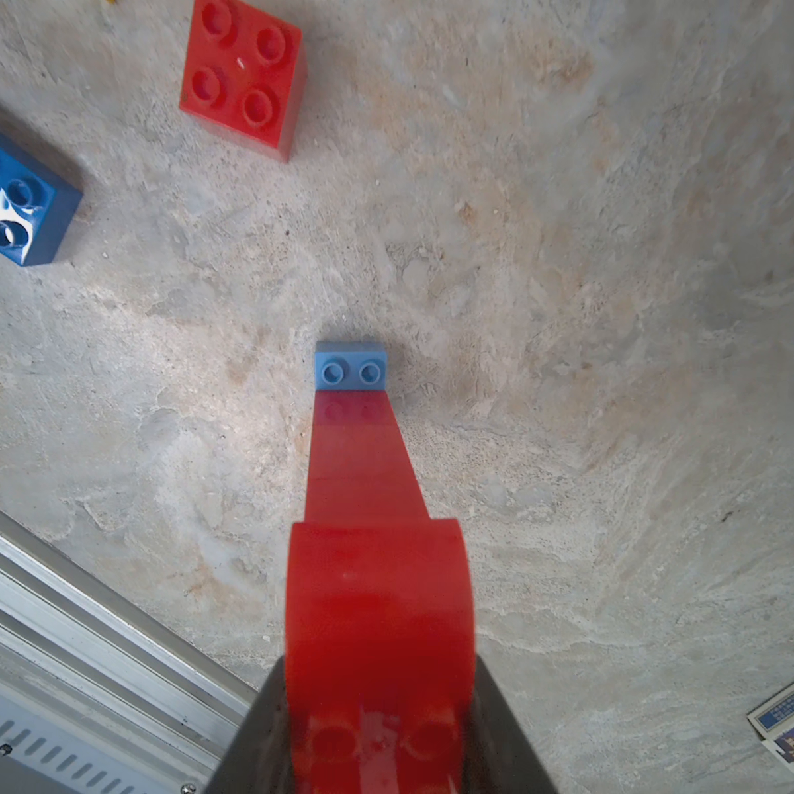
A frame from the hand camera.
Operator: Does the curved red brick at (x=378, y=599) miss out on being the less distant of it and the light blue brick at (x=351, y=369) from the lens?
(A) yes (B) no
Robot: B
Operator: If the gripper always grabs whichever remaining object is closest to the camera, would it grab the curved red brick at (x=378, y=599) earlier than the light blue brick at (x=351, y=369)?
(A) yes (B) no
Robot: A
